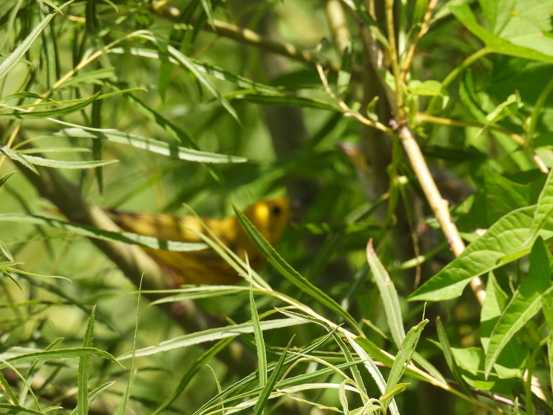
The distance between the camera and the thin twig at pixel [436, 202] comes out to 386mm.
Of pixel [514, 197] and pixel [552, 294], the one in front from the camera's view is pixel [552, 294].
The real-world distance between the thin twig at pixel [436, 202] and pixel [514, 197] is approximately 40mm.
